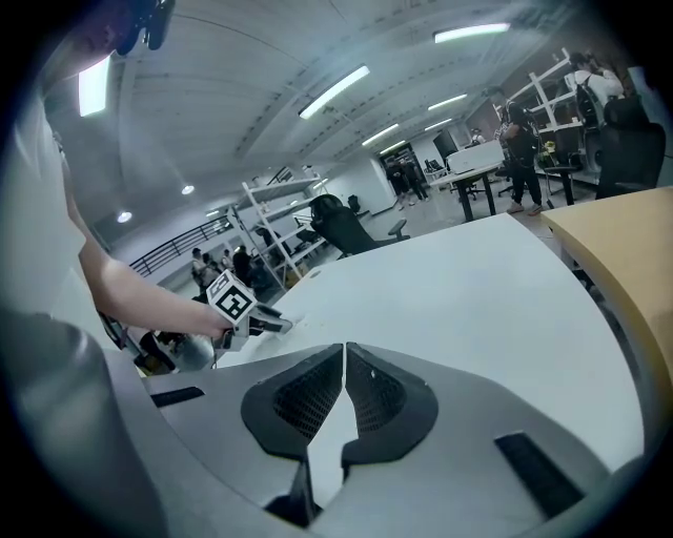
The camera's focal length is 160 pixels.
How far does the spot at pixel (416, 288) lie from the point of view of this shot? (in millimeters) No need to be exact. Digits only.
285
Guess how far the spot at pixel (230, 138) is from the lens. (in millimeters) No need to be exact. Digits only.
1790
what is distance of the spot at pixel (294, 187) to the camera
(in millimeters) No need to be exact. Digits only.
2890
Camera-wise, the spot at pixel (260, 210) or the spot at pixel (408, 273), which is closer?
spot at pixel (408, 273)
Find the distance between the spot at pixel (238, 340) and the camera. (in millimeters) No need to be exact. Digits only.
285
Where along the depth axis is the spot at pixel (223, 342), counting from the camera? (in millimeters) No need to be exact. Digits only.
275
